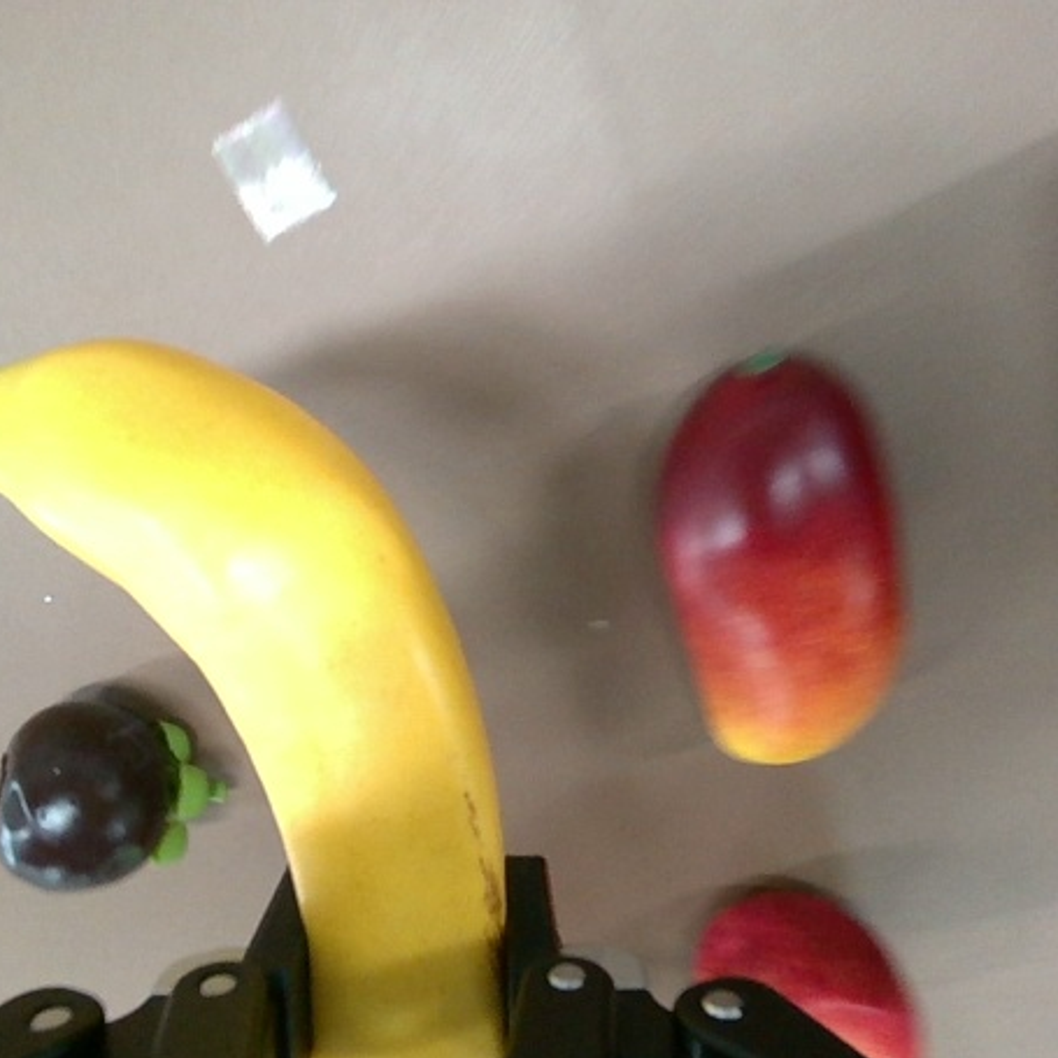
**Question:** Does a 1.3 centimeters opening suffice to grasp the small white scrap across its width? Yes or no?
**Answer:** no

**Question:** Which is the far one, the banana or the dark purple mangosteen? Use a full sentence.
**Answer:** Of the banana and the dark purple mangosteen, the camera is farther from the dark purple mangosteen.

